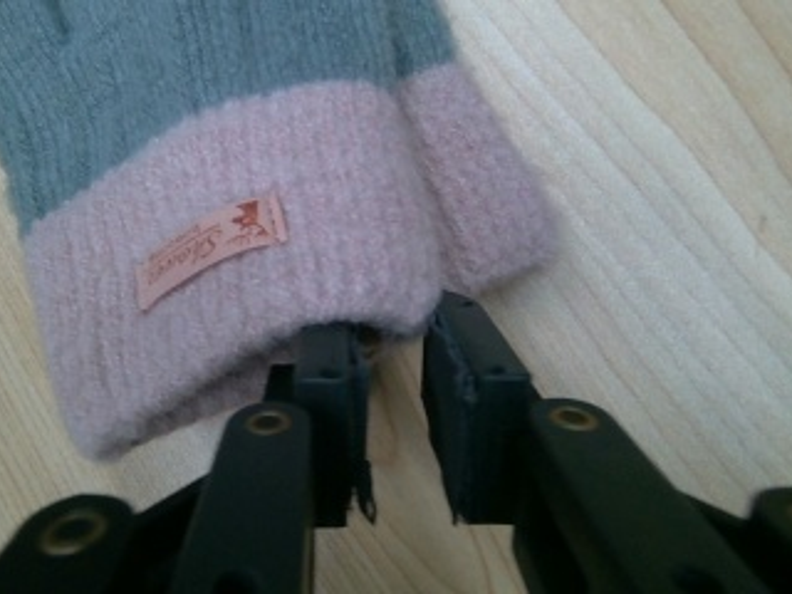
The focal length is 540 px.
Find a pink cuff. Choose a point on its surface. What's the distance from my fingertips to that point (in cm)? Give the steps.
Where the fingertips would meet: at (383, 328), depth ~ 11.2 cm
Pink cuff: at (226, 248), depth ~ 8.6 cm
Forward = object depth - fingertip depth = 8.6 - 11.2 = -2.6 cm
Right of the fingertips ~ -2.7 cm
Down from the fingertips ~ -1.4 cm
Distance = sqrt(forward**2 + right**2 + down**2) = sqrt((-2.6)**2 + (-2.7)**2 + (-1.4)**2) = 4.0 cm
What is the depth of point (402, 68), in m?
0.117
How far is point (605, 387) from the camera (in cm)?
12.5
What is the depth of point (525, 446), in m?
0.071
